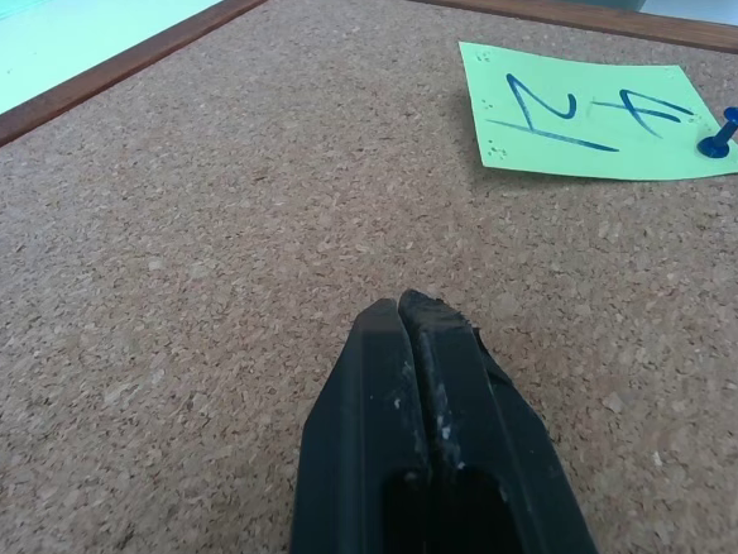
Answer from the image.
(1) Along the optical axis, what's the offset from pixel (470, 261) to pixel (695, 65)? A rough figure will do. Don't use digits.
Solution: Two inches.
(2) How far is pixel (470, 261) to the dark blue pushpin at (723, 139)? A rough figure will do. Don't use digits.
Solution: Three inches.
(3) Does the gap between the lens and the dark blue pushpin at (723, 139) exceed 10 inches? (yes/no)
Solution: No.
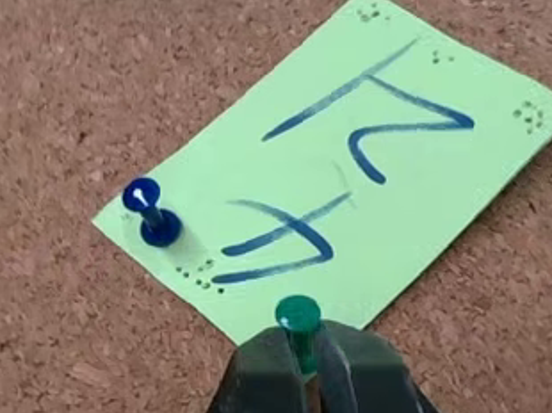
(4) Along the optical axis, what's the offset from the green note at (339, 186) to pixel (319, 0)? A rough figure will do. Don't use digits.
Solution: One inch.
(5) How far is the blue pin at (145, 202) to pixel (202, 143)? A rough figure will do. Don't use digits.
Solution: One inch.
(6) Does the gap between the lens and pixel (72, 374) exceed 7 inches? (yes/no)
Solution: No.
